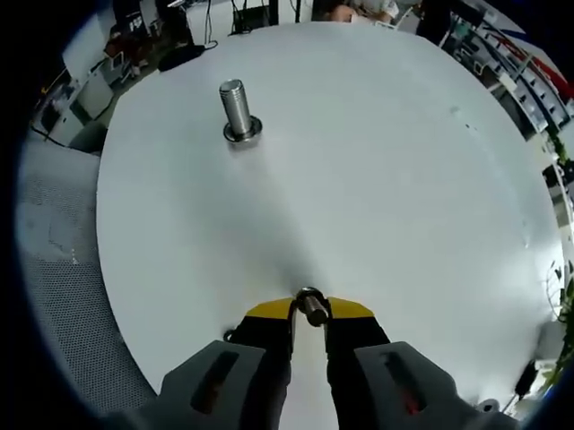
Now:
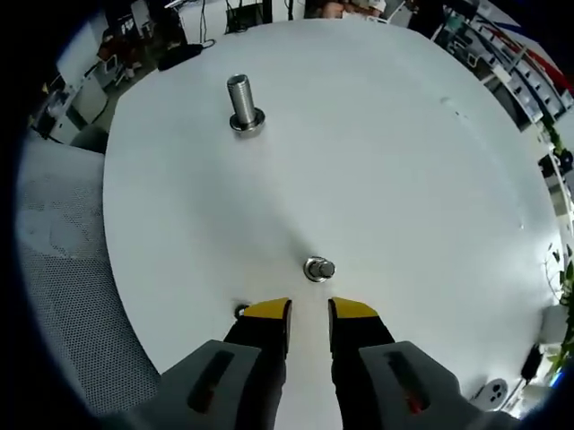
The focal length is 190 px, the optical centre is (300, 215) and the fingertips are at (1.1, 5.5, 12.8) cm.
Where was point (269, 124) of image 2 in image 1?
[266, 133]
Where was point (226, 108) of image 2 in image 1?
[221, 116]
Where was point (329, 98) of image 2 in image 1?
[332, 105]
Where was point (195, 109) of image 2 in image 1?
[191, 115]
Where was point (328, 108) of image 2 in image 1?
[331, 116]
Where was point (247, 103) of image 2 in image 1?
[242, 111]
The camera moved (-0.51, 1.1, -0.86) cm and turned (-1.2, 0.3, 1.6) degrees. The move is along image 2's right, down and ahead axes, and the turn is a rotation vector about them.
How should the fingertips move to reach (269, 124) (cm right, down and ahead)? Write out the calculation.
Match in image 1: (266, 133)
Lens distortion: small
With the camera's turn undone = (266, 133) rotated by (1.2, -0.3, -1.6) degrees = (262, 129)
Shift in x = 262 - 269 = -7 px, too small to triangulate
Depth by eye ≈ 19.0 cm
Right of the camera ≈ -3.4 cm
Down from the camera ≈ -10.1 cm
From the fingertips = (right, down, depth) - fingertips = (-3.4, -10.1, 19.0) - (1.1, 5.5, 12.8) = (-4.5, -15.6, 6.2) cm
Between the fingers? no
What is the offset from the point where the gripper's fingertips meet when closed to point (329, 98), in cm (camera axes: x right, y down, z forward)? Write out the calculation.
Match in image 1: (332, 105)
Lens distortion: too large to triangulate
Depth by eye ≈ 20.8 cm
Right of the camera ≈ 3.7 cm
Down from the camera ≈ -15.2 cm
From the fingertips = (right, down, depth) - fingertips = (3.7, -15.2, 20.8) - (1.1, 5.5, 12.8) = (2.6, -20.7, 8.0) cm
Between the fingers? no
